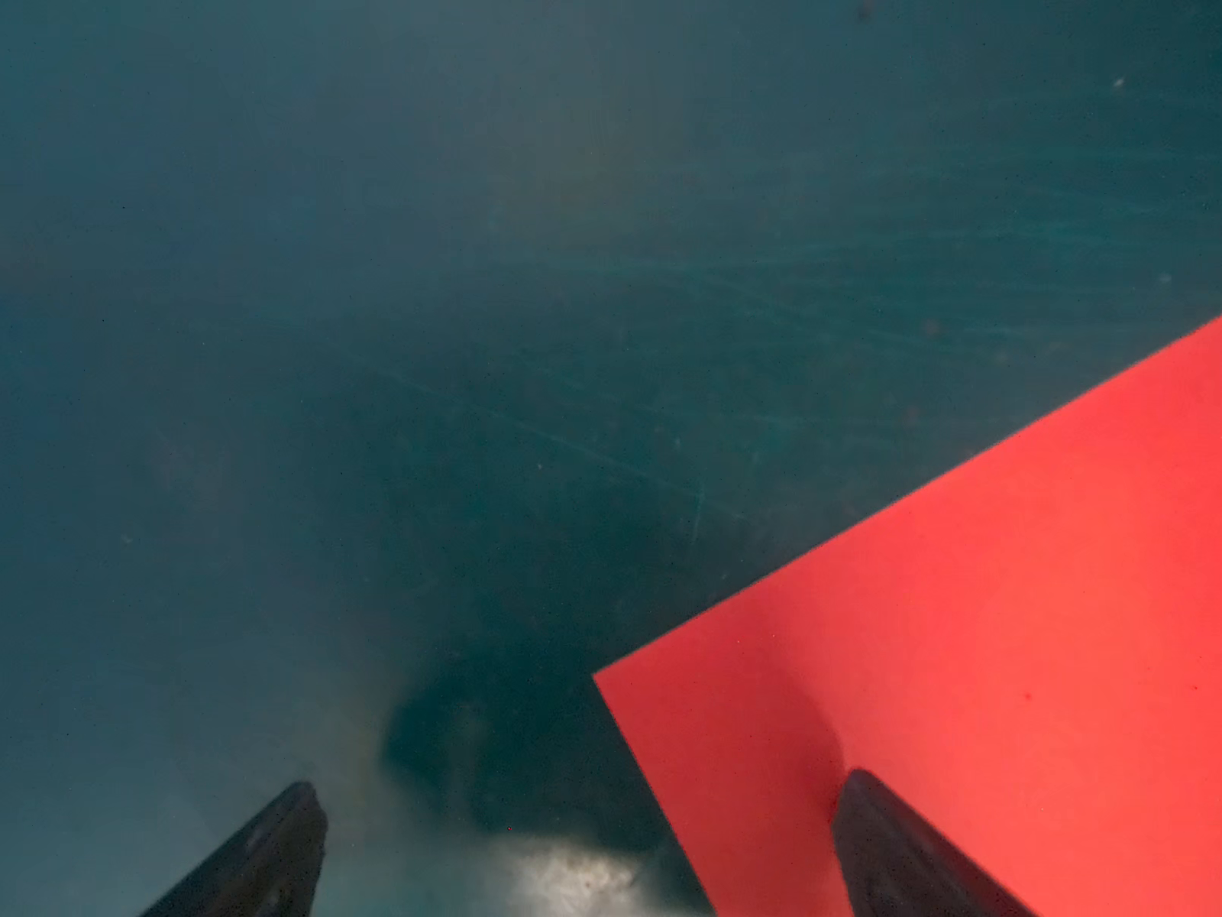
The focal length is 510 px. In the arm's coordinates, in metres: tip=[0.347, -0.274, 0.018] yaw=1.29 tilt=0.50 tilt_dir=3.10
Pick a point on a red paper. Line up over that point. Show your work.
Red paper: pixel (1042, 635)
Going straight down, the gripper lands at: (577, 759)
Offset right in the picture: about 0.083 m
Offset up in the picture: about 0.026 m
Picture right, in the arm's axes = (cos(yaw), sin(yaw)) = (cos(1.29), sin(1.29)) = (0.277, 0.961)
Picture up, in the arm's axes = (-sin(yaw), cos(yaw)) = (-0.961, 0.277)
Move = offset right * picture right + offset up * picture up = 0.083 * (0.277, 0.961) + 0.026 * (-0.961, 0.277) = (-0.002, 0.087) m
Goal = tip + move = (0.347, -0.274) + (-0.002, 0.087) = (0.345, -0.187) m
Distance to move = sqrt((-0.002)^2 + 0.087^2) = 0.087 m
Lined up to begin with (within 0.02 m)? 0.087 >= 0.02, so no
